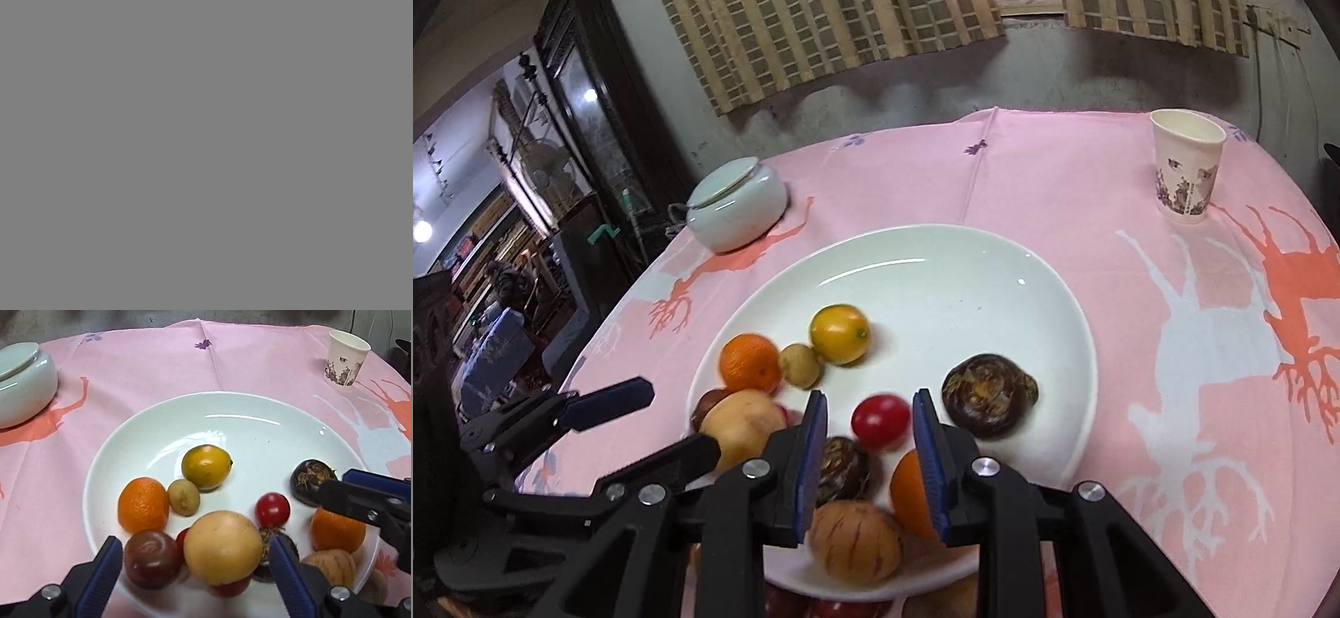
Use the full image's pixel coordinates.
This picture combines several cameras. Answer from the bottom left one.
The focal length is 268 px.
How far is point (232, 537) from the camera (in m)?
0.139
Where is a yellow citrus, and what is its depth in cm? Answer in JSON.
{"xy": [205, 466], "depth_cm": 21.5}
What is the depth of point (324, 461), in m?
0.257
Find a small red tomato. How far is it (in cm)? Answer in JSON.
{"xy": [272, 510], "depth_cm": 19.3}
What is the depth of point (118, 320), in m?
0.835
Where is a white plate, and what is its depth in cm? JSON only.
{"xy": [238, 420], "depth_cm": 29.2}
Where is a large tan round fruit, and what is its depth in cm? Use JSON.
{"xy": [222, 547], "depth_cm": 13.6}
